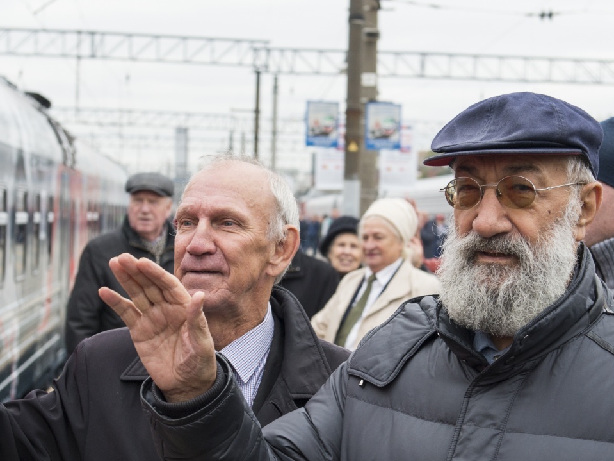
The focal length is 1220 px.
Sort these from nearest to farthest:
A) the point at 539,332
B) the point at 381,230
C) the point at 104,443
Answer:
the point at 539,332 → the point at 104,443 → the point at 381,230

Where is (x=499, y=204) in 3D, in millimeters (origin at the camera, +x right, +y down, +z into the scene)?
(356, -48, 2270)

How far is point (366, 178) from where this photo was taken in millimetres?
16782

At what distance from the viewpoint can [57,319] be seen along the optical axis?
15013mm

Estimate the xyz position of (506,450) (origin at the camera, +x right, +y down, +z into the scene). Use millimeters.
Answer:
(319, 352, 1939)

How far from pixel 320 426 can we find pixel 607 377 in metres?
0.60

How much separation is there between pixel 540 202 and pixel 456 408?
1.45 feet

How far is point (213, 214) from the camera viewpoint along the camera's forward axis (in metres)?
2.74

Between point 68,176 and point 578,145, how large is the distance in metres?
14.1

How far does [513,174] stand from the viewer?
2.25 meters

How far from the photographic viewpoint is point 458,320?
2173 millimetres

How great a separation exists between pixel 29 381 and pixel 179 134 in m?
56.1

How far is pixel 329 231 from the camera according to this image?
30.5ft

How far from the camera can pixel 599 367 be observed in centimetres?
199

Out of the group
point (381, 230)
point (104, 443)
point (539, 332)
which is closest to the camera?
point (539, 332)

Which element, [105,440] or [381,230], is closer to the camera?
[105,440]

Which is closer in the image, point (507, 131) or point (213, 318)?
point (507, 131)

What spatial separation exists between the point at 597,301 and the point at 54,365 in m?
13.4

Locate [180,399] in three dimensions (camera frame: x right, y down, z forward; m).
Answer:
(-0.22, 0.29, 2.08)

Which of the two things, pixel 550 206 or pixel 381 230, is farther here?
pixel 381 230

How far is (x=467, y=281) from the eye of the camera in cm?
221

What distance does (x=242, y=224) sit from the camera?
2753 mm

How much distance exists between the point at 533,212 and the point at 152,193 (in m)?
5.89
